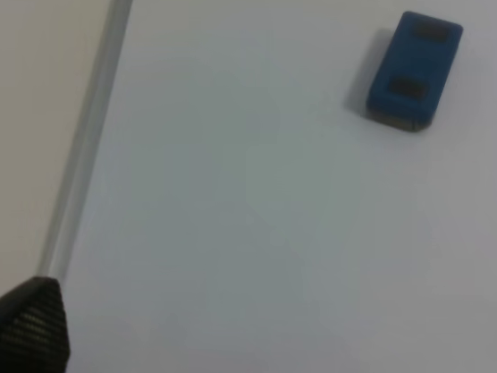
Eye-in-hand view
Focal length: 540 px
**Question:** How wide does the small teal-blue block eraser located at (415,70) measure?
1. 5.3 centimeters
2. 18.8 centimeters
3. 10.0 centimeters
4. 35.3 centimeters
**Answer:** 1

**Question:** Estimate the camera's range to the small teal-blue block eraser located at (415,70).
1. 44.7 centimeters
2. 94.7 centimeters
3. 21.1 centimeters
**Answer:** 1

